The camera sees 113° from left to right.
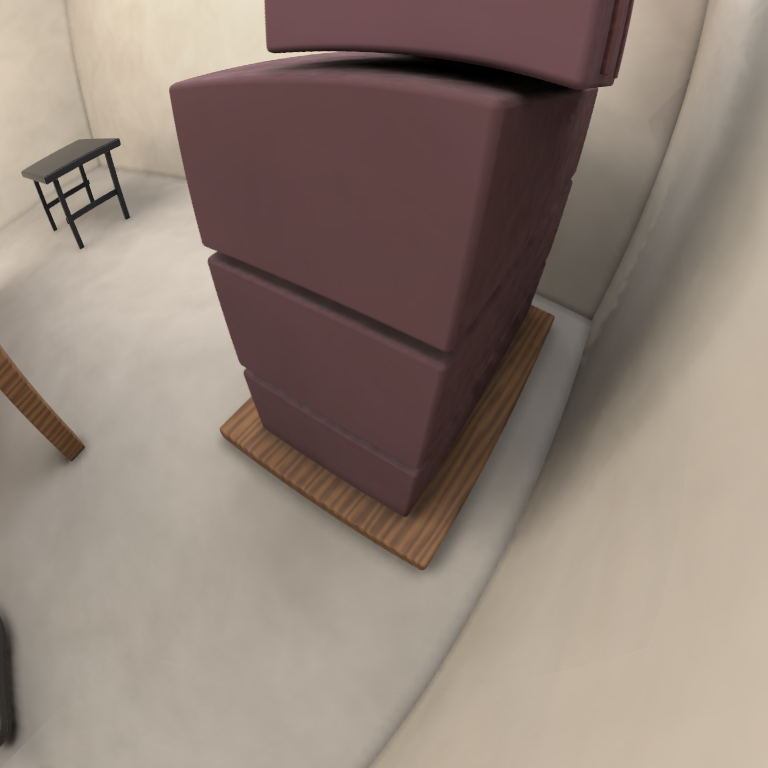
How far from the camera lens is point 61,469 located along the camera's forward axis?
911mm

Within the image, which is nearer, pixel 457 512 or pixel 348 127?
pixel 348 127

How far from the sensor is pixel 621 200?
3.426 ft

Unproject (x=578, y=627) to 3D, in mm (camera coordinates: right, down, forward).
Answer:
(180, 226, 281)

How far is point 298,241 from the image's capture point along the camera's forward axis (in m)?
0.442

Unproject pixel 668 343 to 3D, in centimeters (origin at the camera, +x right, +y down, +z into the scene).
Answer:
(37.7, -5.4, 42.0)

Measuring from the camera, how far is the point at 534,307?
137.1cm

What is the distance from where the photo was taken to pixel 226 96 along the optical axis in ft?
1.092

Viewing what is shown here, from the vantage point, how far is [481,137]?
24.9 cm

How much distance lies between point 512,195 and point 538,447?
85.1 centimetres

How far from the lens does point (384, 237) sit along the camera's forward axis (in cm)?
37.0

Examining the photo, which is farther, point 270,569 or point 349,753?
point 270,569

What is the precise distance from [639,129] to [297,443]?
137.6 cm

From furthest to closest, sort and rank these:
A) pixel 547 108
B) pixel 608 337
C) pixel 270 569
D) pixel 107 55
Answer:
pixel 107 55, pixel 608 337, pixel 270 569, pixel 547 108

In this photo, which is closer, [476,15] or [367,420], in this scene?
[476,15]

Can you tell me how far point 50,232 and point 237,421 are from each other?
2469 mm

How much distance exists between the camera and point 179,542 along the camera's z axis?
834mm

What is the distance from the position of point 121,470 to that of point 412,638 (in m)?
0.906

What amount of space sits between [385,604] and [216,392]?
78.3 cm

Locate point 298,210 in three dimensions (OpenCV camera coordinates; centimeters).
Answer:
(-9.7, -19.7, 40.6)

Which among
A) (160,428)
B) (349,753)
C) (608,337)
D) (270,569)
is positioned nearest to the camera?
(349,753)

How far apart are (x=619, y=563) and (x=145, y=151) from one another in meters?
3.468

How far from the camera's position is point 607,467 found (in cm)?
46.5
